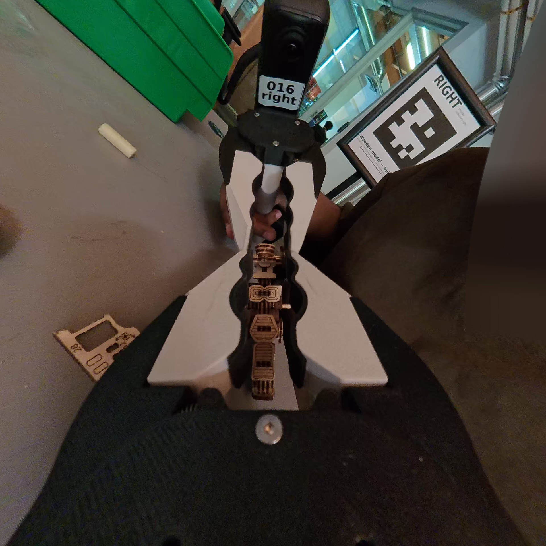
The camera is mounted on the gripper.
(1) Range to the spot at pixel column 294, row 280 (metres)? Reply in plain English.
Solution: The estimated depth of the spot at pixel column 294, row 280 from the camera is 0.105 metres.
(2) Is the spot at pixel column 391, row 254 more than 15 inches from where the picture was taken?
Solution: No.
